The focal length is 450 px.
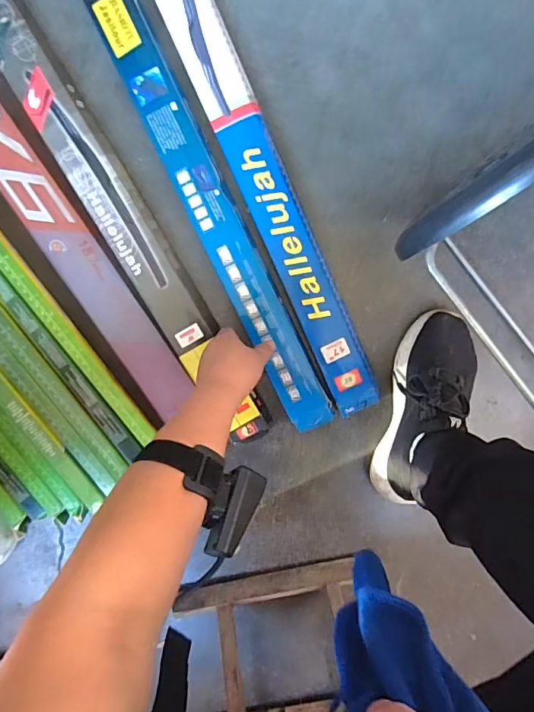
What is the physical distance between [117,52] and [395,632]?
600 mm

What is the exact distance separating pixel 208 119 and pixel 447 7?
307 mm

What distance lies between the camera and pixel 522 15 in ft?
1.762

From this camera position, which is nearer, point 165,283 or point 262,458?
point 165,283

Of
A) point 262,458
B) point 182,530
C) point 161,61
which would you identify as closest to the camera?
point 182,530

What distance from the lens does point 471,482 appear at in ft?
1.309

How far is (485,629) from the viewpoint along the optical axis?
0.631 meters

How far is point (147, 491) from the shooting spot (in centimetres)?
29.7

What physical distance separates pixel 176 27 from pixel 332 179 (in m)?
0.235

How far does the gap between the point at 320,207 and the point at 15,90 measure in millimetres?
358

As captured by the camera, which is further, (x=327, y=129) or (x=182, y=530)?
(x=327, y=129)

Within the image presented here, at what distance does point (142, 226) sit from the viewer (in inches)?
20.67

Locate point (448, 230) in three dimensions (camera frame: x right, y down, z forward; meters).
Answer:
(0.142, -0.098, 0.348)

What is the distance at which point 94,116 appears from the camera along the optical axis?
20.68 inches

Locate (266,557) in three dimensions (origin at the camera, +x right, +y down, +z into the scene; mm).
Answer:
(0, 274, 611)

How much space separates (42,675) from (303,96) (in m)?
0.580

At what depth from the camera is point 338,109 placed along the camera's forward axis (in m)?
0.542

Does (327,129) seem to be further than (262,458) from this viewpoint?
No

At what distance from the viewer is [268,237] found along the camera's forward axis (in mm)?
530

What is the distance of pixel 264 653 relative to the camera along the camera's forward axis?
2.153 feet

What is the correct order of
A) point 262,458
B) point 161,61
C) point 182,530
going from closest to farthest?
point 182,530 < point 161,61 < point 262,458

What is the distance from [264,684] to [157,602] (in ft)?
1.670

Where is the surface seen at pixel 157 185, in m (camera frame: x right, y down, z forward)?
(-0.130, -0.204, 0.542)
